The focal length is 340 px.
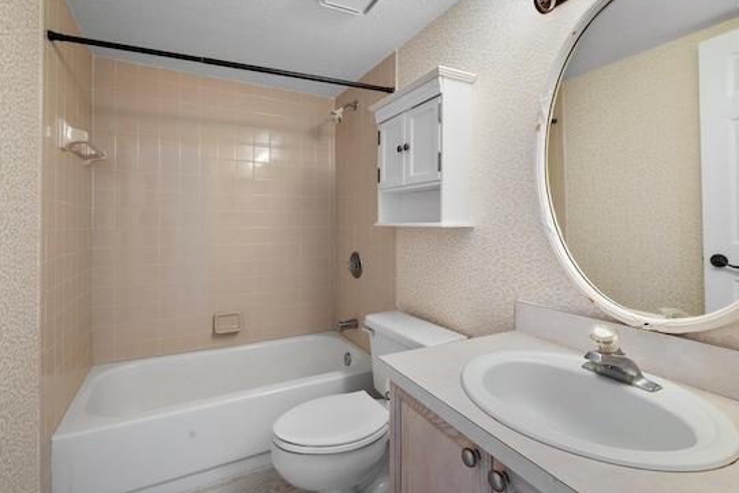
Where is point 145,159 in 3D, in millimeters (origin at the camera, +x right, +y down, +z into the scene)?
(-1430, -561, 2074)

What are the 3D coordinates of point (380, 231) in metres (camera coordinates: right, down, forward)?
(0.06, -0.10, 2.11)

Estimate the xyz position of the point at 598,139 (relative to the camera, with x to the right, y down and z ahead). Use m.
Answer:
(0.67, -0.32, 1.04)

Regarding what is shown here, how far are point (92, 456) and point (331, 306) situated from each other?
1628mm

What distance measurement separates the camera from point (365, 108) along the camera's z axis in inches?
87.8

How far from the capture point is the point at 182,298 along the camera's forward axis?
222 cm

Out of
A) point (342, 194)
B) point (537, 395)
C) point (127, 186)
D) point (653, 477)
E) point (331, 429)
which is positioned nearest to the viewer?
point (653, 477)

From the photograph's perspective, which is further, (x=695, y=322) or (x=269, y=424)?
(x=269, y=424)

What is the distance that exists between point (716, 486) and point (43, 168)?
1.95 metres

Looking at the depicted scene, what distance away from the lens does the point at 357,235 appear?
93.9 inches

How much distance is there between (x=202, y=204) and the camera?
2250 mm

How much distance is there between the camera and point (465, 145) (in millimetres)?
1444

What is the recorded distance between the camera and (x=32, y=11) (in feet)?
3.58

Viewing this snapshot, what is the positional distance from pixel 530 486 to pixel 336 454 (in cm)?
88

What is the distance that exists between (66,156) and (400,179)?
5.10ft

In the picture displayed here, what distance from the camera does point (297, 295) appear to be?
260cm

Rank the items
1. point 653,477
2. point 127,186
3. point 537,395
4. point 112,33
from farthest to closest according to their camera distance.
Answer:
point 127,186 > point 112,33 > point 537,395 > point 653,477

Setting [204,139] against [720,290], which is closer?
[720,290]

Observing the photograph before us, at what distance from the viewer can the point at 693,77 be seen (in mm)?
838

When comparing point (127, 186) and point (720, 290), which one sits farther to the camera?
point (127, 186)

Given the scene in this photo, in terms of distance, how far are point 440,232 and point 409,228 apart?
24 cm

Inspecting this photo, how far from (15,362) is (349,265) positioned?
5.80 feet

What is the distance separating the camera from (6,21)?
3.02 feet
